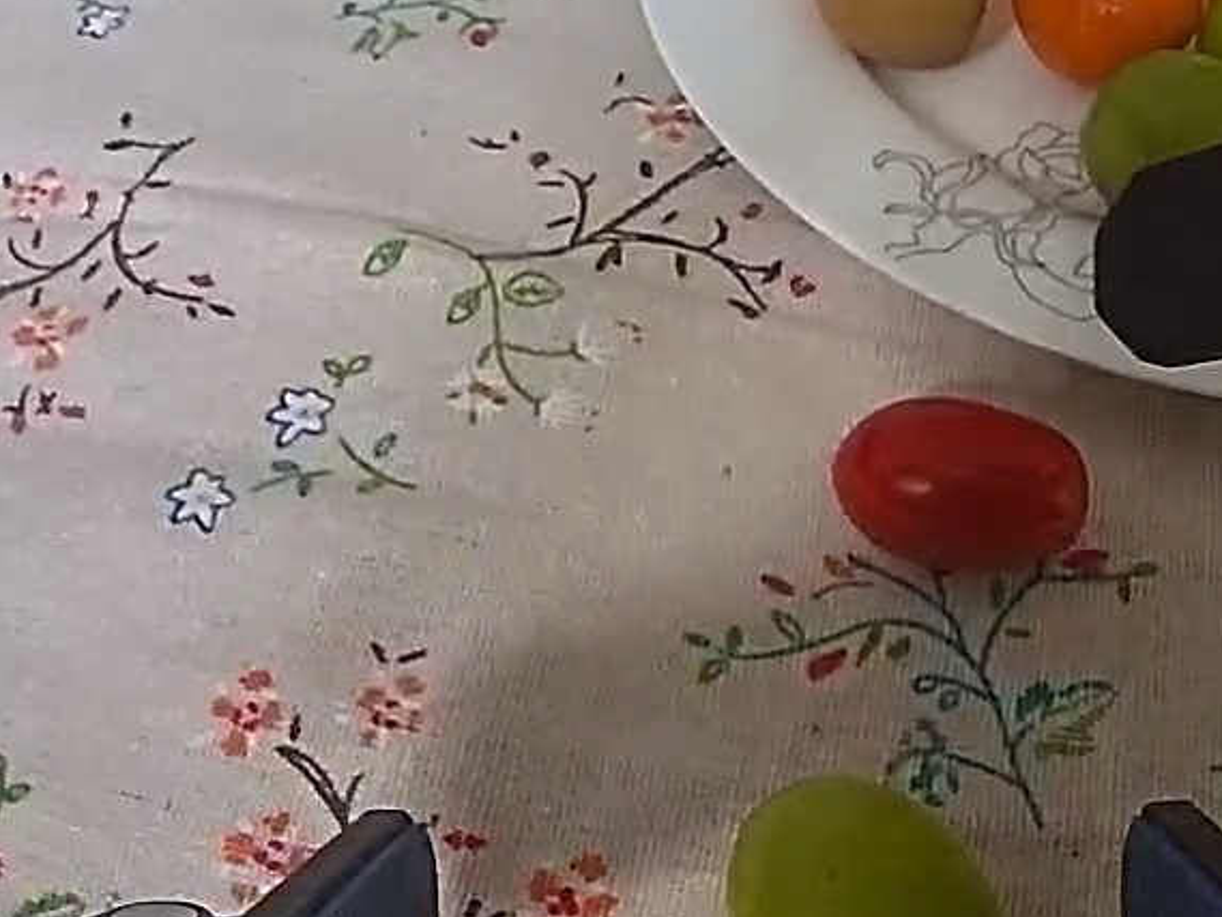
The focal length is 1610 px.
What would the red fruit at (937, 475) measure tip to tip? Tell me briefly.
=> around 0.031 metres
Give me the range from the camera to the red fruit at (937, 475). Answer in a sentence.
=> It's about 0.191 metres away.
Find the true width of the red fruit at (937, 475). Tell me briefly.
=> About 0.021 metres, judging by the image.
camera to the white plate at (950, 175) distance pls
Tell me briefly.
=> About 0.231 metres from the camera.
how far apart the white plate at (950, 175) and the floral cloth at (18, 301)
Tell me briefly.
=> Somewhere around 0.140 metres.
